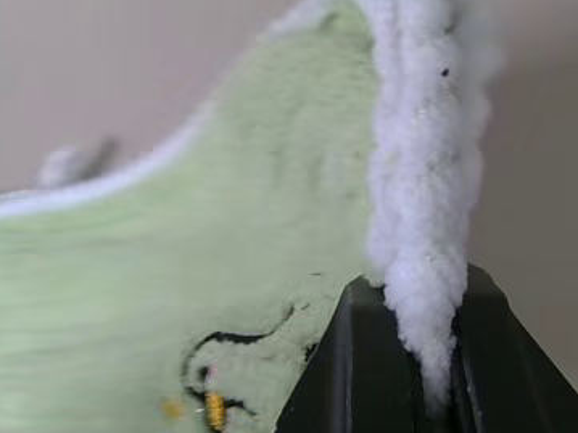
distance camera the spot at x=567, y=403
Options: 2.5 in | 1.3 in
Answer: 2.5 in
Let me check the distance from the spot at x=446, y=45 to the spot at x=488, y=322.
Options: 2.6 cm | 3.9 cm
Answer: 3.9 cm
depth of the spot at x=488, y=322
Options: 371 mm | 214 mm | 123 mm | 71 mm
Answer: 71 mm
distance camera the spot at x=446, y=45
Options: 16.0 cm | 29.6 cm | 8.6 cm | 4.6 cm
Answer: 8.6 cm
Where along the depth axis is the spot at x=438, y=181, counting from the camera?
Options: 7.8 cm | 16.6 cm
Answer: 7.8 cm
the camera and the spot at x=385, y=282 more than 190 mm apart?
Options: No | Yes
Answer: No
